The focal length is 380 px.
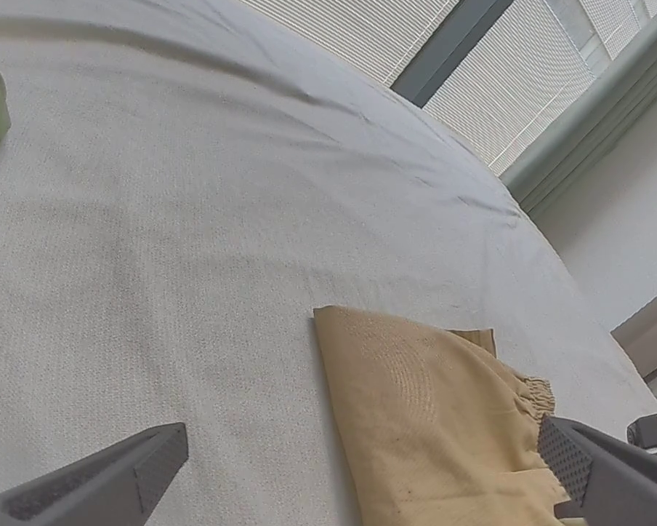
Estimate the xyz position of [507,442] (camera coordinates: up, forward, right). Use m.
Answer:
(-0.150, 0.275, 0.144)

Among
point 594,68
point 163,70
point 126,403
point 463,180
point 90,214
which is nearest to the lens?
point 126,403

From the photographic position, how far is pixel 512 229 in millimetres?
923

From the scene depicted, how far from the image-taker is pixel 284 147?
0.453 m

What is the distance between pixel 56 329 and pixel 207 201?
0.165 metres

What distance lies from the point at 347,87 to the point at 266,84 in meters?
0.386

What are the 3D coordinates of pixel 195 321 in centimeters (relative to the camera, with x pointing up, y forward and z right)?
(-3.8, 23.6, -8.5)

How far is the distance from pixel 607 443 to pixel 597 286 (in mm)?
2045

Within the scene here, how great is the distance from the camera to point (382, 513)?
189 millimetres

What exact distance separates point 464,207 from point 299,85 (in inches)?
16.57

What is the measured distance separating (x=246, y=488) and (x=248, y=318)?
11.4 cm

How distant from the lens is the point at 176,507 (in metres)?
0.161

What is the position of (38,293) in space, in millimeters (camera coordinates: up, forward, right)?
(-19, 184, -162)

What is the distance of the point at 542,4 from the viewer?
3.680 feet

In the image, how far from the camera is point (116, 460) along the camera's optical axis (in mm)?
71

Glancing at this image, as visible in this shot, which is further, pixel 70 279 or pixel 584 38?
pixel 584 38

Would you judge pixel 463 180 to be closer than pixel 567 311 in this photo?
No

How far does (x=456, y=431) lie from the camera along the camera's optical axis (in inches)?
9.46

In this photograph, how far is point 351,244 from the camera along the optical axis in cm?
40.0

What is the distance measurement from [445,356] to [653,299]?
1.862 metres

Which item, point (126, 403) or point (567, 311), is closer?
point (126, 403)

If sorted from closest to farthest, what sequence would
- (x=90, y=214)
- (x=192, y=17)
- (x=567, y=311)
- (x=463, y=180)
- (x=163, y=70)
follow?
(x=90, y=214)
(x=163, y=70)
(x=192, y=17)
(x=567, y=311)
(x=463, y=180)

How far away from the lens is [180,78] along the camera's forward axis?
40.7 cm
